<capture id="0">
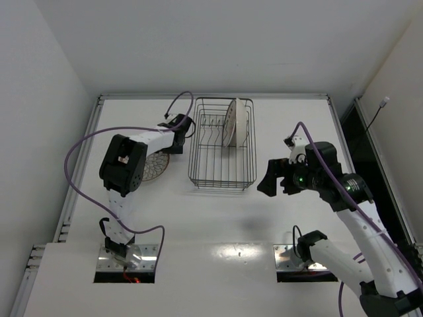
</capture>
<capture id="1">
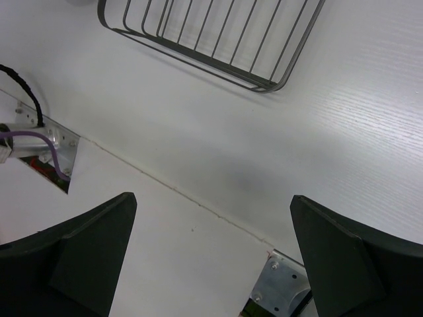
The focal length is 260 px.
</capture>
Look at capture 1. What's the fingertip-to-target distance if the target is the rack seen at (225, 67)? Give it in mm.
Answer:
263
